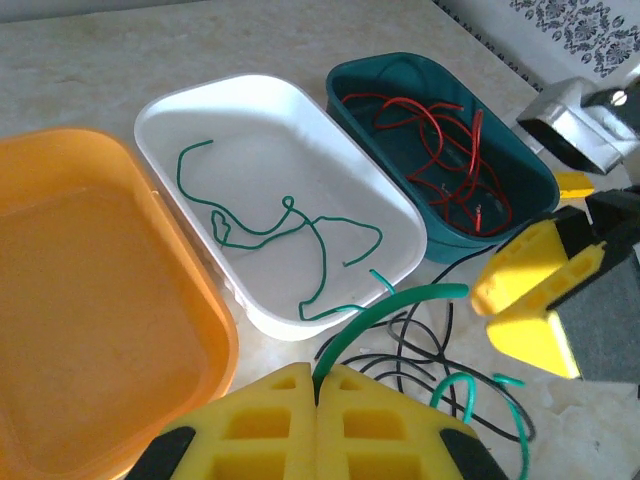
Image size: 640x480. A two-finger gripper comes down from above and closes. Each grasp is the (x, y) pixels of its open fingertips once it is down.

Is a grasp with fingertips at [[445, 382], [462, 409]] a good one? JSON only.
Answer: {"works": false, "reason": "too_narrow"}

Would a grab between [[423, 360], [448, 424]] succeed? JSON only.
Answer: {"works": true}

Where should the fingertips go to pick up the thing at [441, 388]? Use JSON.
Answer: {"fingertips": [[439, 364], [472, 428]]}

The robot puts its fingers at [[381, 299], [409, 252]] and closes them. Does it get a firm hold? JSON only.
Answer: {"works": false, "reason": "too_narrow"}

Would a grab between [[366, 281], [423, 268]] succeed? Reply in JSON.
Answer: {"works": false, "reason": "finger_hits_object"}

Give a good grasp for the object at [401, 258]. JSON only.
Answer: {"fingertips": [[368, 256], [408, 308]]}

